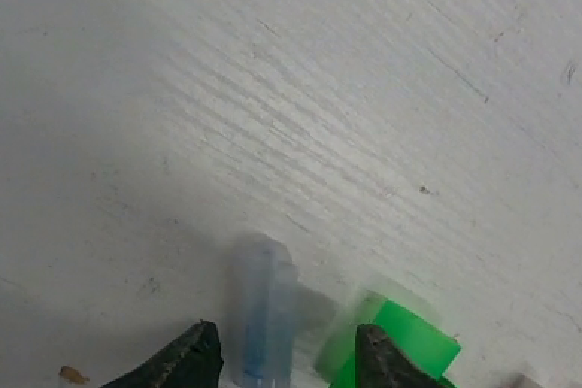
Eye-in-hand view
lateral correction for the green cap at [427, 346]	Right
